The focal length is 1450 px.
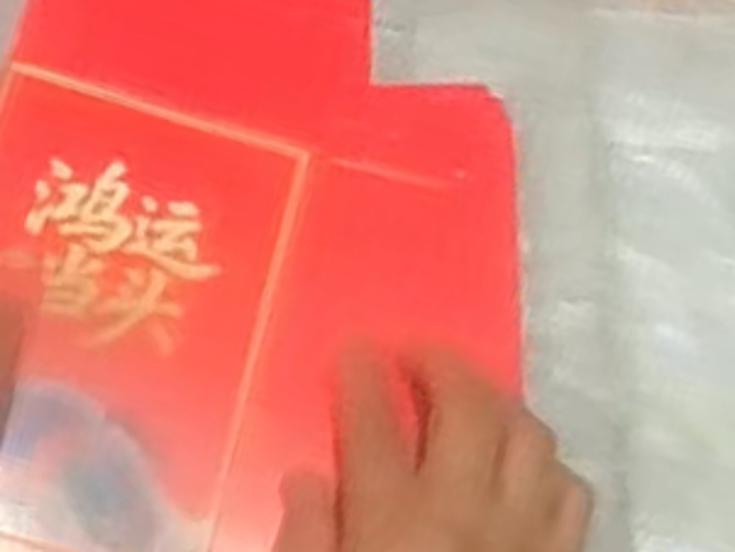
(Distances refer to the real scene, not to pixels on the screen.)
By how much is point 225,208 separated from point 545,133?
129 mm

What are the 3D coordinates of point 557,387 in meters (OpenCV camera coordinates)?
(0.069, 0.041, 0.532)

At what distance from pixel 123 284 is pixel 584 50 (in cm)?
20.7

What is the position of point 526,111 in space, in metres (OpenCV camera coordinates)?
(0.061, -0.064, 0.573)

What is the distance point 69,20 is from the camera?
1.761 feet

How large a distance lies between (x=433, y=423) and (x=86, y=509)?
0.408 feet

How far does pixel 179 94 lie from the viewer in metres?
0.54

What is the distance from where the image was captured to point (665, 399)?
0.54 meters

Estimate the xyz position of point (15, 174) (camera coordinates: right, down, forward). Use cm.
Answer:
(-12.7, -3.7, 51.6)

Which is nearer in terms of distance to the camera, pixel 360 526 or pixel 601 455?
pixel 360 526

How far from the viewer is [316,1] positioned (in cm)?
56.9

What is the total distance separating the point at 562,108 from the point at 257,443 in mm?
181

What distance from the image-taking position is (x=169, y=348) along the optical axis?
51.5 centimetres

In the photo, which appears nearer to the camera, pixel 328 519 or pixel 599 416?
pixel 328 519

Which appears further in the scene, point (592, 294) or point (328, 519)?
point (592, 294)

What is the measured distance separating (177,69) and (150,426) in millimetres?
137

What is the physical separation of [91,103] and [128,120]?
1.5 cm

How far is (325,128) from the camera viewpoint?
0.56 metres

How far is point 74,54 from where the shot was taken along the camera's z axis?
53.5 cm

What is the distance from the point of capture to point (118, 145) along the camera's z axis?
1.747 ft

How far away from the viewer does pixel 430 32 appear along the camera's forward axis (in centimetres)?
58.7
